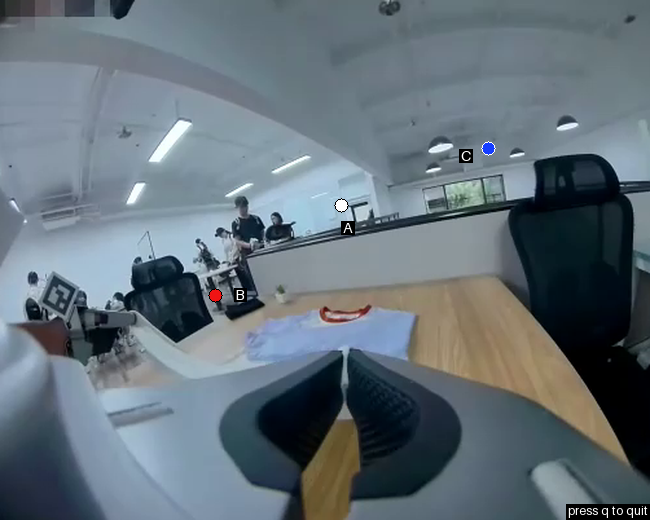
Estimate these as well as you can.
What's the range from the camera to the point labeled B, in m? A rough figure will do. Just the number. 3.8
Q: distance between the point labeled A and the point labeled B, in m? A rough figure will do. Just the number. 3.9
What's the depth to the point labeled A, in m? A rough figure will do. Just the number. 5.4
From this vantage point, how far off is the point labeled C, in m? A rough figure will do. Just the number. 4.5
